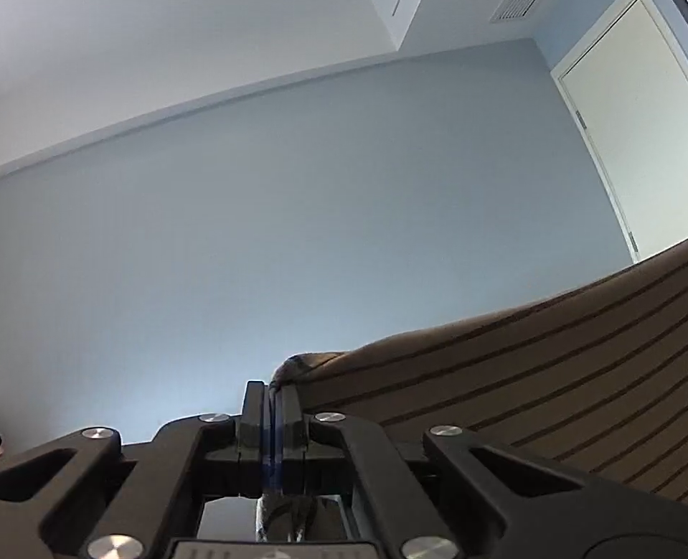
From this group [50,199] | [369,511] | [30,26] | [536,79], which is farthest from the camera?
[536,79]

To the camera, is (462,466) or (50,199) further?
(50,199)

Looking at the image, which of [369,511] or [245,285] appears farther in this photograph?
[245,285]

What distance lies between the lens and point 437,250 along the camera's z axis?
2.337 meters

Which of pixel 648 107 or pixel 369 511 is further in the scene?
pixel 648 107

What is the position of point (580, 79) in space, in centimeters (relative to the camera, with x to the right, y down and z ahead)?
(125.9, -101.6, 245.7)

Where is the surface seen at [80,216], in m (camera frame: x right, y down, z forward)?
(-1.124, -0.271, 2.090)

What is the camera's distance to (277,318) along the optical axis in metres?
2.160

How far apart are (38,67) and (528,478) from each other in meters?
2.532

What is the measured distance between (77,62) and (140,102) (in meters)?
0.369

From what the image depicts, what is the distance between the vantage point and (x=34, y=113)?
2061mm

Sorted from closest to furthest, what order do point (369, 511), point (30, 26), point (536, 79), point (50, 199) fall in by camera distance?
1. point (369, 511)
2. point (30, 26)
3. point (50, 199)
4. point (536, 79)

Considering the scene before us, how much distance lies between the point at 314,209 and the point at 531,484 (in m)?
2.229

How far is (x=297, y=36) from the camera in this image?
2339 mm

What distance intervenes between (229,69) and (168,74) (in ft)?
0.907

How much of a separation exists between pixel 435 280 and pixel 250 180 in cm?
91.2

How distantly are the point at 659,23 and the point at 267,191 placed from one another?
6.226ft

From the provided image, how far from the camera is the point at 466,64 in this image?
256.6cm

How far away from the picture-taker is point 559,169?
2.540 meters

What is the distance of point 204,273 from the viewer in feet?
7.031

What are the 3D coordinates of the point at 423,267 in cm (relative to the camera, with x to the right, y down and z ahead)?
(34.6, -5.2, 230.9)

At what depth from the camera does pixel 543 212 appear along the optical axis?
2.474m

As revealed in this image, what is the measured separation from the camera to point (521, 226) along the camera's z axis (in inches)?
95.91
